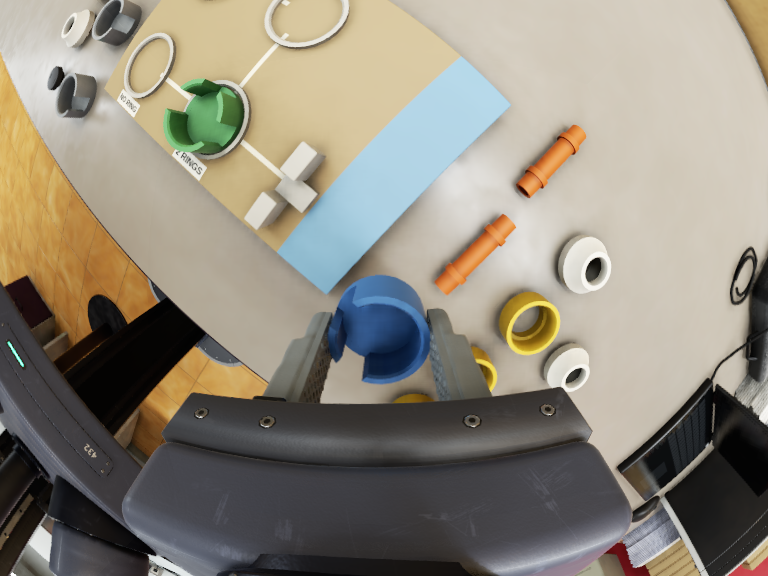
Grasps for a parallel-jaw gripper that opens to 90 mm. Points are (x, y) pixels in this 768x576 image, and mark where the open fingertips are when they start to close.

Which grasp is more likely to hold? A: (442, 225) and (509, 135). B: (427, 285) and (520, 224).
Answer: B

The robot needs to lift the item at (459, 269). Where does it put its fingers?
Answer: [[457, 235], [487, 267]]

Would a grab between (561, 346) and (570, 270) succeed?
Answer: No

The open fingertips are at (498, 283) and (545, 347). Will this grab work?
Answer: Yes

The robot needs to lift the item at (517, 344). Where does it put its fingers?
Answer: [[495, 344], [553, 289]]

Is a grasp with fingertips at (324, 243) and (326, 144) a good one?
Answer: No

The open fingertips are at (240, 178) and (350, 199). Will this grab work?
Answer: Yes

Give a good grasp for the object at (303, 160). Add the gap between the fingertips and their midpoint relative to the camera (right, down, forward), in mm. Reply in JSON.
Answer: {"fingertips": [[269, 169], [324, 214]], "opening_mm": 49, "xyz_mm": [-57, -63, 184]}

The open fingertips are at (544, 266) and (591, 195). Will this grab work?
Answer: No

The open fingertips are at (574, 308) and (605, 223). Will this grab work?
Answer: Yes

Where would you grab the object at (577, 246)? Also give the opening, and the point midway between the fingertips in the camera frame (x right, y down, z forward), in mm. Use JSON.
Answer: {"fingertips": [[560, 298], [593, 223]], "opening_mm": 72, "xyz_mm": [166, -23, 221]}

